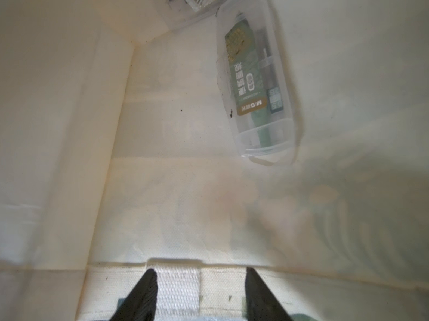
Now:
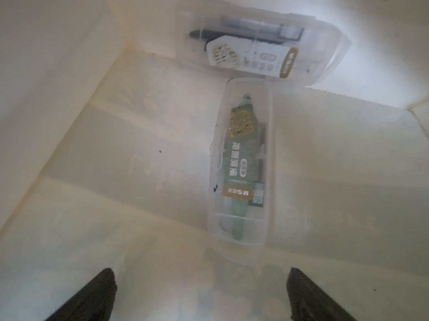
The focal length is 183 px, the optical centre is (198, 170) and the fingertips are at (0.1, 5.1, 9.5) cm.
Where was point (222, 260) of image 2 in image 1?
[260, 174]
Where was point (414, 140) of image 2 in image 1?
out of view
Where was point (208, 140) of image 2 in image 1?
[214, 79]
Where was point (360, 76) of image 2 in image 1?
out of view
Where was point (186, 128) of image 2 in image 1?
[197, 81]
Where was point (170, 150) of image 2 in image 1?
[189, 105]
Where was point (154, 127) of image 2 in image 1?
[172, 94]
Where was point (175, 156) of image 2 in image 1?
[193, 106]
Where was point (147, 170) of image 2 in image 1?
[175, 128]
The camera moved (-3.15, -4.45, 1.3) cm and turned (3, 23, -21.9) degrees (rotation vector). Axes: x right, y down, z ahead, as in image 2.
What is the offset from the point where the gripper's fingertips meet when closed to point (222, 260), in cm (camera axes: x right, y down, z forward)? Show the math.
Match in image 1: (260, 174)
Lens distortion: small, but non-square pixels can throw off triangulation
Estimated depth ~ 12.1 cm
Right of the camera ~ 1.6 cm
Down from the camera ~ 5.6 cm
From the fingertips = (right, down, depth) - fingertips = (1.6, 5.6, 12.1) - (0.1, 5.1, 9.5) = (1.5, 0.5, 2.6) cm
Between the fingers? no
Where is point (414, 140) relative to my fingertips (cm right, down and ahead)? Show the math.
Match in image 1: out of view, so can't triangulate
Estimated depth ~ 15.6 cm
Right of the camera ~ 18.5 cm
Down from the camera ~ -2.4 cm
From the fingertips = (right, down, depth) - fingertips = (18.5, -2.4, 15.6) - (0.1, 5.1, 9.5) = (18.4, -7.5, 6.1) cm
Between the fingers? no
